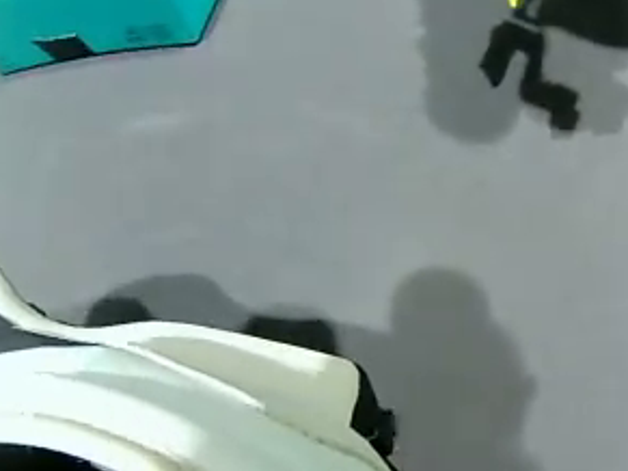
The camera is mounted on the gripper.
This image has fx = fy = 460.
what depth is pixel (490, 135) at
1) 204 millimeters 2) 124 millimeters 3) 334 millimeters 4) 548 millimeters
3
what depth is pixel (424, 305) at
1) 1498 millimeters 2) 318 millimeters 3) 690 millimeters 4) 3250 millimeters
2
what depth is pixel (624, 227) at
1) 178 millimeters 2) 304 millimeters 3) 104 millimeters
2
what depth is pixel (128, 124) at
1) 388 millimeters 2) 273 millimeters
1
